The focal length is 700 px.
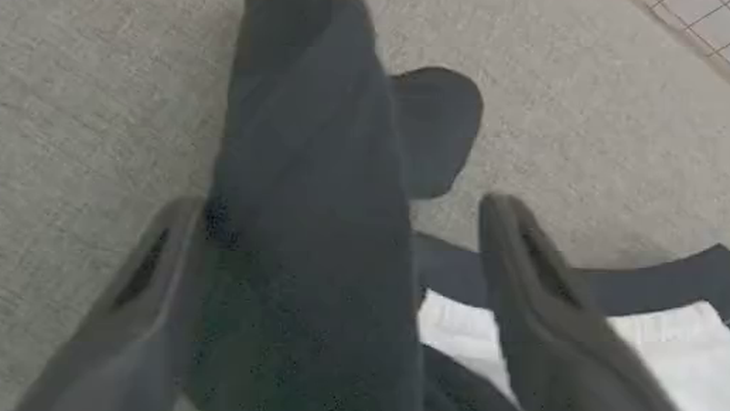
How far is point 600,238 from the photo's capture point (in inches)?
9.64

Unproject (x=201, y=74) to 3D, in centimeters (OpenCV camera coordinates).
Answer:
(-4.8, -3.9, 19.9)

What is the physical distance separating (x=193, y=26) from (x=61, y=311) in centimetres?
9.2

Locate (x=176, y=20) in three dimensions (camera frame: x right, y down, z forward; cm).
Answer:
(-5.7, -5.6, 20.1)

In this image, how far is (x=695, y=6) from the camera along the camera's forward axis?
0.836 metres

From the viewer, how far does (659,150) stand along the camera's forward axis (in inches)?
11.17

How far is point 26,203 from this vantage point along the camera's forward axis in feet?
0.541

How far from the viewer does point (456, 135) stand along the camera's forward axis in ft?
0.718

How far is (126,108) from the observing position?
18.5cm

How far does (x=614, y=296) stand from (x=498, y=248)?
129 millimetres

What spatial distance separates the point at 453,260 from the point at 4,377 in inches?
4.58

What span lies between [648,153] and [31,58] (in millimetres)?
225

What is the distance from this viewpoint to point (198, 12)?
206 mm

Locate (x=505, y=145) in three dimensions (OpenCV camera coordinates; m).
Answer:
(0.048, -0.021, 0.241)

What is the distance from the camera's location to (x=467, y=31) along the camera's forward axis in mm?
255

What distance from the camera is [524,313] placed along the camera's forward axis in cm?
9.1

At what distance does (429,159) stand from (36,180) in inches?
4.29
